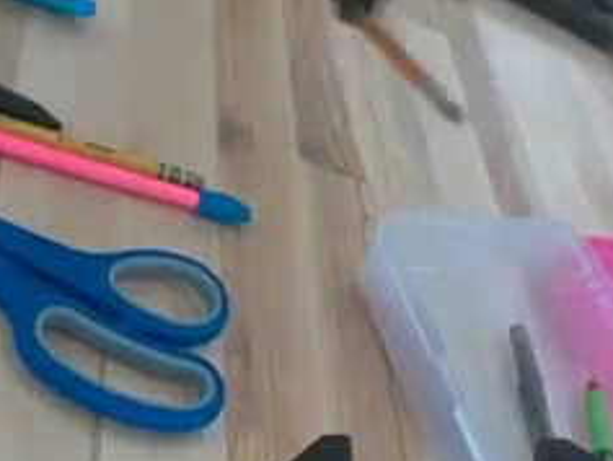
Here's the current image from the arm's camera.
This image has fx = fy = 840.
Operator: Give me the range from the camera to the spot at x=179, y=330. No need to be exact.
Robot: Approximately 30 centimetres
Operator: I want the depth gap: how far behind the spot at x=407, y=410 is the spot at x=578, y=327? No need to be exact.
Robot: Approximately 7 centimetres
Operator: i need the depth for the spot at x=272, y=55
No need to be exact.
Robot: Approximately 46 centimetres
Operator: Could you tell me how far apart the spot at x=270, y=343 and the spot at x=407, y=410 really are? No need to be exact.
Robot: Approximately 6 centimetres
